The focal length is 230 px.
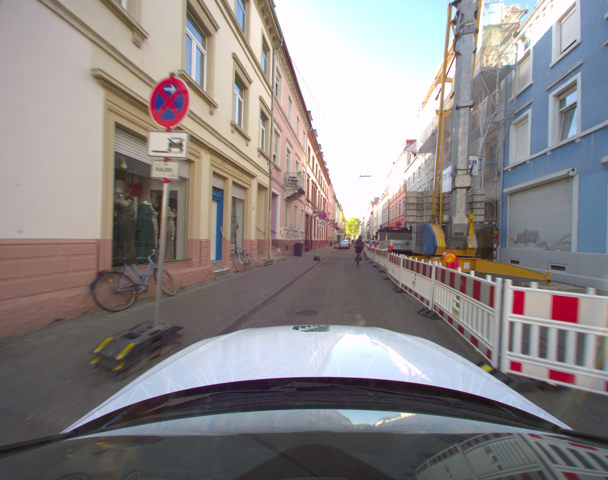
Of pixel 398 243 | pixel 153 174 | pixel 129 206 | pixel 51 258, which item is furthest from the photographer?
pixel 398 243

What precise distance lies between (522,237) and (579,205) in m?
2.72

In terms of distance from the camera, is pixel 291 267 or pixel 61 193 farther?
pixel 291 267

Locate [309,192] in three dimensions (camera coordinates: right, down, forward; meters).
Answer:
(0.10, -4.70, 23.63)

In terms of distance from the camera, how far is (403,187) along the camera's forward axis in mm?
33868

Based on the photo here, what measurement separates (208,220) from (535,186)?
1293 cm

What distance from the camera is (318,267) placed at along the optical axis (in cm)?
1211

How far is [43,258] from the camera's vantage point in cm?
325

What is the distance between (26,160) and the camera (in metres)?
3.10

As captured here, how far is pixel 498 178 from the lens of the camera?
12.0 metres

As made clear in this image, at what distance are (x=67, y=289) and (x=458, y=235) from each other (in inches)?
419

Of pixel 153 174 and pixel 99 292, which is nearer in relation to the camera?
pixel 153 174

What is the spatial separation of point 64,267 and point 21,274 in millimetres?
468

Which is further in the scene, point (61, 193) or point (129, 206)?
point (129, 206)

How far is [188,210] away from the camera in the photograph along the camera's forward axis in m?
6.29

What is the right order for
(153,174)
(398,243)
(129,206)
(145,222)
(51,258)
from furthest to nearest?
(398,243) > (145,222) > (129,206) > (51,258) > (153,174)

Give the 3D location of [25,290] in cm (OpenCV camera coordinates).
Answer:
(-382, 69, 307)

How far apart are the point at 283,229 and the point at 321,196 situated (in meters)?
20.3

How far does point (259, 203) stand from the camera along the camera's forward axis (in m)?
12.1

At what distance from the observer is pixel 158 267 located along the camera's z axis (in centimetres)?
510

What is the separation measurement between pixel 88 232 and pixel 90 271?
66 cm

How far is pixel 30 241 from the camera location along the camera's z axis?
3.15 m

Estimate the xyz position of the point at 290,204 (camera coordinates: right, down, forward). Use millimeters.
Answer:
(-1310, -2462, 16361)
